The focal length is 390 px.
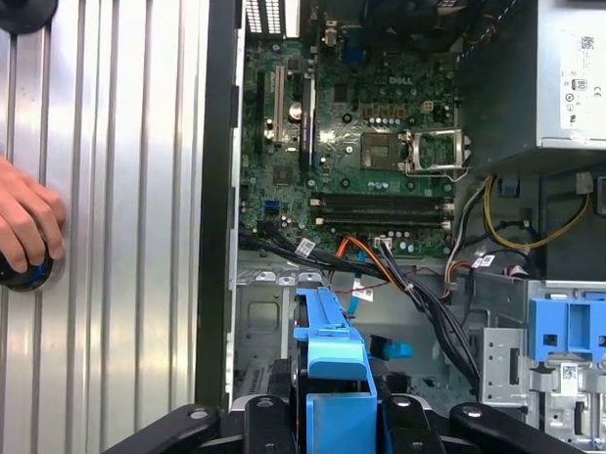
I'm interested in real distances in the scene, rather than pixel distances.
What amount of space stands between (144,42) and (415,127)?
33.7 cm

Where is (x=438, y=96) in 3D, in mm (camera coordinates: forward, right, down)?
(447, 156, -150)

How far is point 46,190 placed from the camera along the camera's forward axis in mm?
437

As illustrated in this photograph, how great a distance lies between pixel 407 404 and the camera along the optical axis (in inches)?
4.41

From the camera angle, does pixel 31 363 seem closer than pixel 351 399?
No

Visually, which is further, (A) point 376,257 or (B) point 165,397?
(B) point 165,397

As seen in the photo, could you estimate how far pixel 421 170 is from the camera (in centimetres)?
43.7

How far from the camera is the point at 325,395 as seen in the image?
0.118 metres

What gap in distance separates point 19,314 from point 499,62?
584 mm

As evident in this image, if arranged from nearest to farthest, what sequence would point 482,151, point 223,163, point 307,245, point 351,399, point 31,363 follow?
point 351,399
point 223,163
point 307,245
point 482,151
point 31,363

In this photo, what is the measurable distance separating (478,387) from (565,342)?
0.074 meters

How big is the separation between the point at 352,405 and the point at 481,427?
0.116ft

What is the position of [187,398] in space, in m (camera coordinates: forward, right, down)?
(0.448, -0.134, 0.200)

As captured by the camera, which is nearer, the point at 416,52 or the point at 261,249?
the point at 261,249

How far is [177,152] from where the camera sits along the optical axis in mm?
461

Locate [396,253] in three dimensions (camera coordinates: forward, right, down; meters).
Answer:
(0.438, 0.106, 0.030)

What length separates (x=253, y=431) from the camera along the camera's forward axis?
3.82 inches

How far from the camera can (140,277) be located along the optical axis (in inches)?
17.78

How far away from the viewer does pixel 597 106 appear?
306 mm

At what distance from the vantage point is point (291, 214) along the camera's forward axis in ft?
1.437

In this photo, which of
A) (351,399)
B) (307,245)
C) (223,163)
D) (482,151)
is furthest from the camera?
(482,151)

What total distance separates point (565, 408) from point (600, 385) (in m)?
0.031

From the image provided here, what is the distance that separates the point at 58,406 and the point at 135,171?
28.8cm
